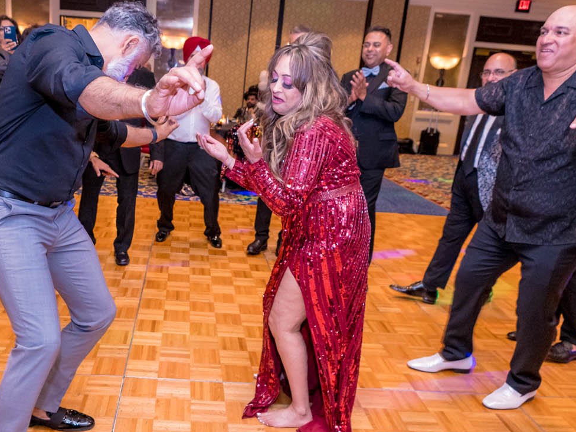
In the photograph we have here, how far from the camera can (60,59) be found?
4.32 ft

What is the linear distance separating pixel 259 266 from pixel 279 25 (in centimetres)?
901

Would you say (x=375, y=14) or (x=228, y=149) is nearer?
(x=228, y=149)

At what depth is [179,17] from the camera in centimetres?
1214

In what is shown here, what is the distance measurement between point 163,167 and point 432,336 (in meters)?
2.29

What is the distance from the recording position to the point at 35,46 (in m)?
1.41

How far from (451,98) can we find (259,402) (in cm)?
160

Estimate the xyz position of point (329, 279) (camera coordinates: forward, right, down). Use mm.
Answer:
(2065, 136, 234)

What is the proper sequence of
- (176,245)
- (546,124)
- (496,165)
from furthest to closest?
(176,245) > (496,165) > (546,124)

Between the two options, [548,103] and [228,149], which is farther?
[548,103]

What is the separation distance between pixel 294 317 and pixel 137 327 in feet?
4.07

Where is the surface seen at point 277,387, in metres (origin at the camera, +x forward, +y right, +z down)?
(2.37, -0.06, 0.73)

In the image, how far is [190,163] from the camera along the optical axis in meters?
4.28

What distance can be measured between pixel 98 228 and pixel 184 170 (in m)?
1.05

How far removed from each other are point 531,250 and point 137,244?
9.78ft

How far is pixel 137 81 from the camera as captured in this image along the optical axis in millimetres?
3859

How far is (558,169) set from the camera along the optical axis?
95.0 inches

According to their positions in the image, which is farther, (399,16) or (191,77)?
(399,16)

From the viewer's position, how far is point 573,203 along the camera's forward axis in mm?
2430

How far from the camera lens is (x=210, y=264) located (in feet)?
13.7

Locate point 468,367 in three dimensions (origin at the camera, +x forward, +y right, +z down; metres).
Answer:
(3.01, 0.90, 0.78)

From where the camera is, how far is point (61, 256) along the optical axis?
168 centimetres

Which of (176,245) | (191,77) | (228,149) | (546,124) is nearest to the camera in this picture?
(191,77)
